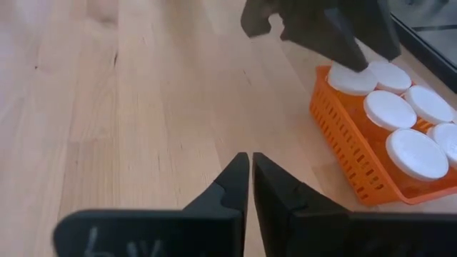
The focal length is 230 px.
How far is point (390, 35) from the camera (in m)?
0.217
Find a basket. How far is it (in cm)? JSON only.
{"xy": [383, 185], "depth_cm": 19.5}
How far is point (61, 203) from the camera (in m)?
0.189
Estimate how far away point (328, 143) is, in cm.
26.0
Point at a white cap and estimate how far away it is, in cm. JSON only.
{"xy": [416, 153], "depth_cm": 18.4}
